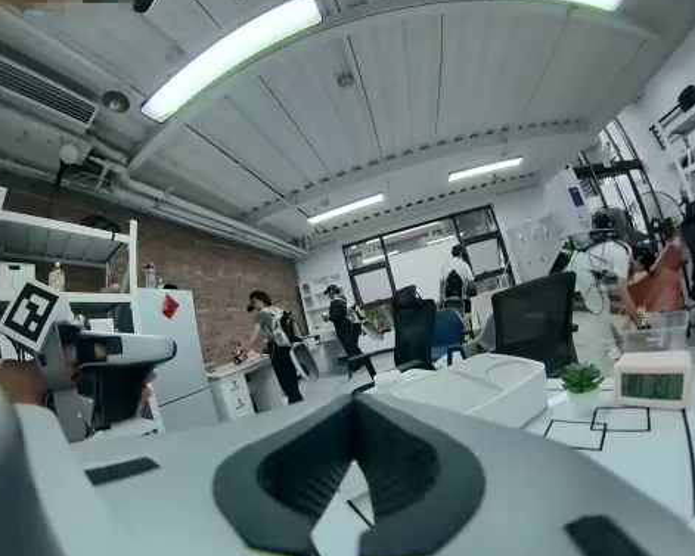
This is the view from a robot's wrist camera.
**Quick one: depth of pixel 478,142?**
Approximately 8.0 ft.

**Camera-to-box at 472,387 range? Not visible? Then just say "None".**
Depth: 1.1 ft.

**i need the depth for pixel 272,198**
Close to 10.2 ft.

